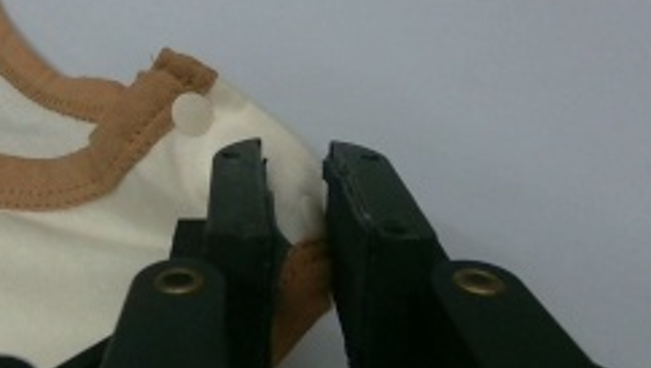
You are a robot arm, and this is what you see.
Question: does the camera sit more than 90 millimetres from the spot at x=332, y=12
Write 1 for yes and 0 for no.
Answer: 1

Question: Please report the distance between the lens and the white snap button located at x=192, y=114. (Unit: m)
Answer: It's roughly 0.123 metres from the lens.

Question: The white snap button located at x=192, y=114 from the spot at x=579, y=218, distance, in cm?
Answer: About 9.9 centimetres.

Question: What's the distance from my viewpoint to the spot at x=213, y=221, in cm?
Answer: About 7.6 centimetres from the camera.

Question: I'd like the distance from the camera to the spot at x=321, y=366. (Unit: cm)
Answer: 13.2 centimetres, roughly.

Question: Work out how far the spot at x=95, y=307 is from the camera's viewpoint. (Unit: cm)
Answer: Looks like 11.4 centimetres.

